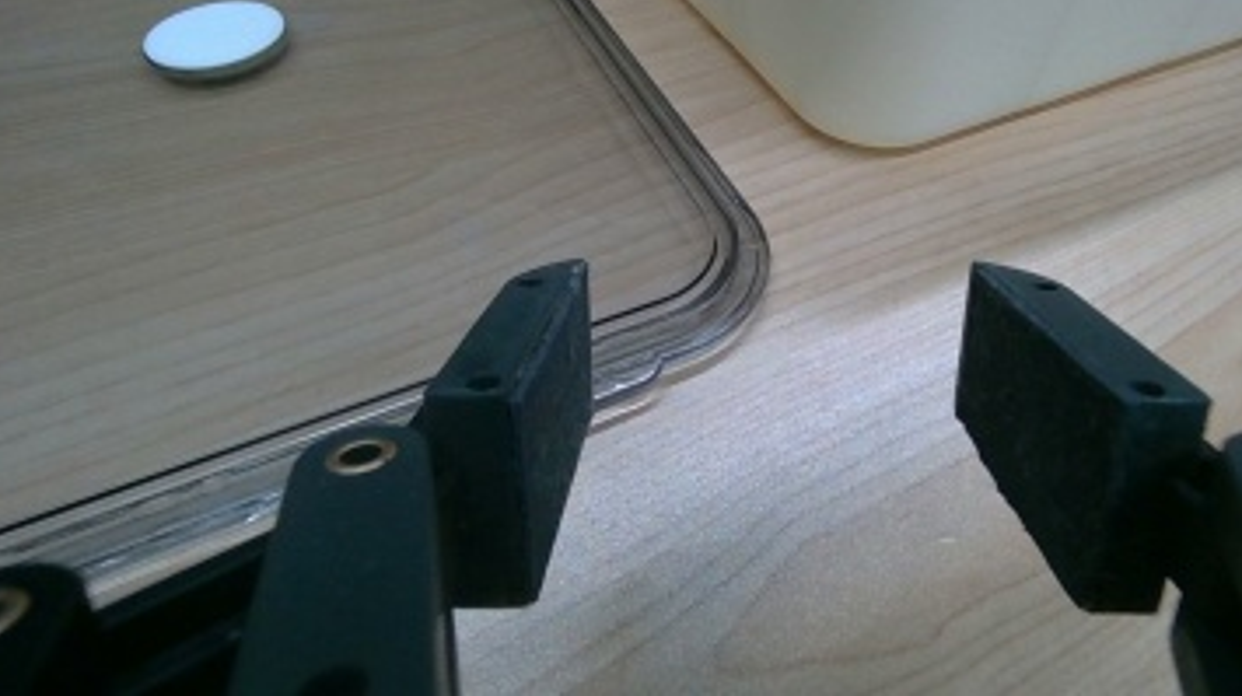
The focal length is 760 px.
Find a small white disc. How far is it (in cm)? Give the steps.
Position in the image: (218, 40)
Edges: (145, 41), (285, 41)
Size in the image = 285 - 145 = 140 px
True size ≈ 3.7 cm
Distance from the camera = focal length · true size / size in the image = 760 · 3.7 / 140 = 20.1 cm
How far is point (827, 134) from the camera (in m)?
0.20
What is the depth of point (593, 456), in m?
0.14
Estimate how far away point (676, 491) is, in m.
0.13
